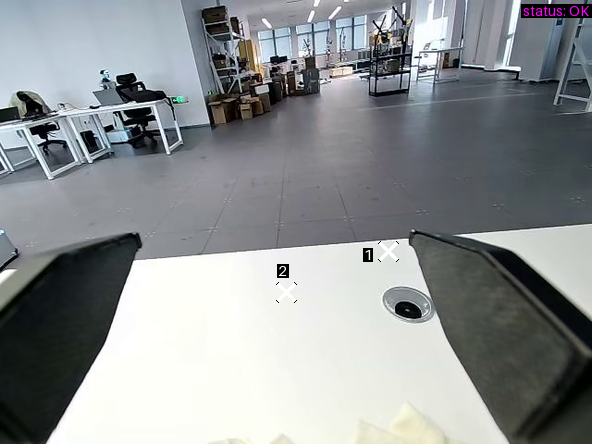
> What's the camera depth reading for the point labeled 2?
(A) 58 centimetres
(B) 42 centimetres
(B)
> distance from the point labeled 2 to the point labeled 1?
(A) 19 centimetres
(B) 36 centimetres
(A)
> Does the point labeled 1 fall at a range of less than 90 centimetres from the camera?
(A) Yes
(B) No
(A)
